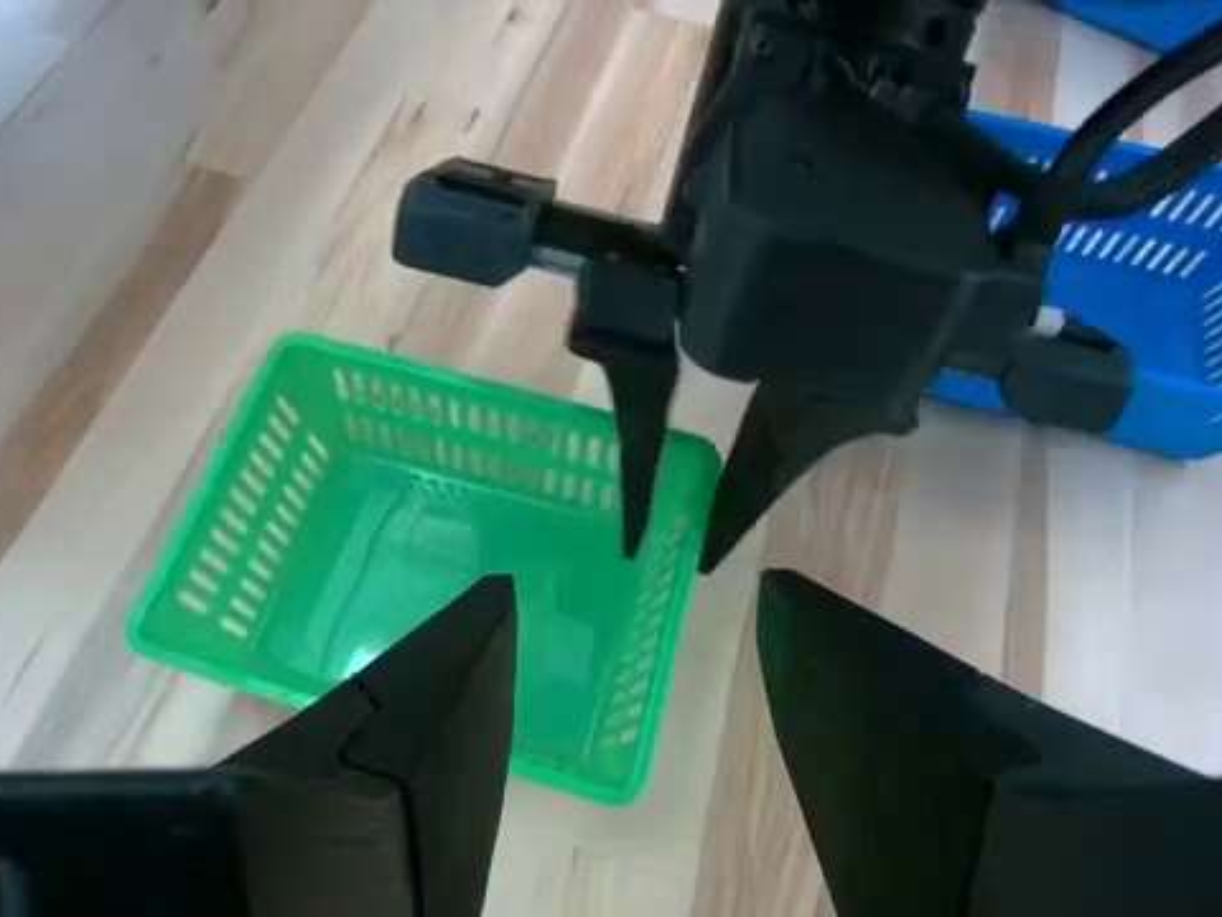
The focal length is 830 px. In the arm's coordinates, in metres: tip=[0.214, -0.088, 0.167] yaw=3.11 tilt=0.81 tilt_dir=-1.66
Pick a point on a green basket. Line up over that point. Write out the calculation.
Green basket: at (408, 480)
Spot straight below the gripper: (560, 771)
Offset right in the picture ≈ -0.058 m
Offset up in the picture ≈ 0.106 m
Picture right, in the arm's axes = (cos(yaw), sin(yaw)) = (cos(3.11), sin(3.11)) = (-1.000, 0.032)
Picture up, in the arm's axes = (-sin(yaw), cos(yaw)) = (-0.032, -1.000)
Move = offset right * picture right + offset up * picture up = -0.058 * (-1.000, 0.032) + 0.106 * (-0.032, -1.000) = (0.055, -0.108) m
New position = tip + move = (0.214, -0.088) + (0.055, -0.108) = (0.269, -0.196) m
Length of the move = sqrt(0.055^2 + (-0.108)^2) = 0.121 m
Lined up before moving (within 0.02 m)? 0.121 >= 0.02, so no
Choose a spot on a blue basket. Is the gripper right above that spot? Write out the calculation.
Blue basket: at (1205, 278)
Spot straight below the gripper: (560, 771)
Offset right in the picture ≈ 0.282 m
Offset up in the picture ≈ 0.200 m
Picture right, in the arm's axes = (cos(yaw), sin(yaw)) = (cos(3.11), sin(3.11)) = (-1.000, 0.032)
Picture up, in the arm's axes = (-sin(yaw), cos(yaw)) = (-0.032, -1.000)
Move = offset right * picture right + offset up * picture up = 0.282 * (-1.000, 0.032) + 0.200 * (-0.032, -1.000) = (-0.288, -0.191) m
New position = tip + move = (0.214, -0.088) + (-0.288, -0.191) = (-0.074, -0.279) m
Length of the move = sqrt((-0.288)^2 + (-0.191)^2) = 0.346 m
Lined up (within 0.02 m)? 0.346 >= 0.02, so no
